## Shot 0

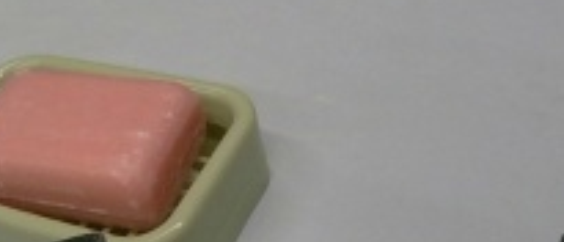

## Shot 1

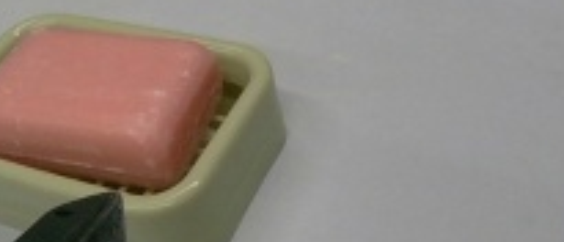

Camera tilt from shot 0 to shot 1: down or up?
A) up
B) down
B) down
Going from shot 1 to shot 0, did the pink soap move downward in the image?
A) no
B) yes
B) yes
